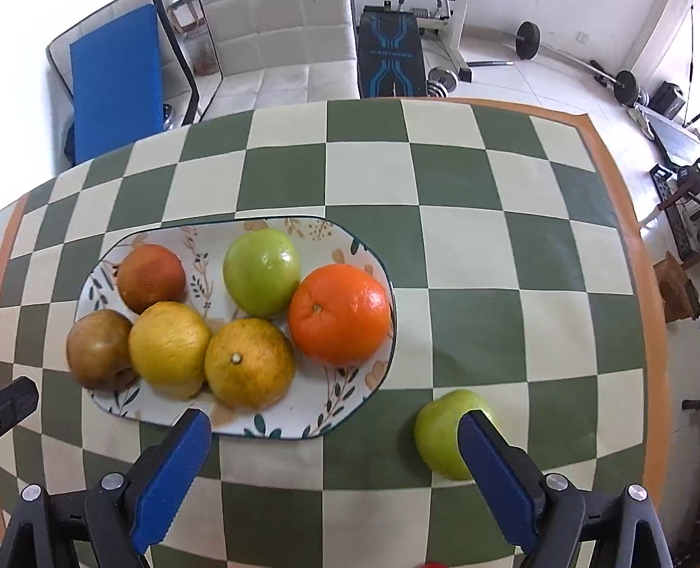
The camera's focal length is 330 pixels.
depth reading for the bright orange @ x=339, y=320: 178 mm
the bright orange @ x=339, y=320 to the oval floral plate @ x=314, y=424 dist: 71 mm
direct distance the green-and-cream checked tablecloth @ x=484, y=239–pixel x=539, y=94: 1778 mm
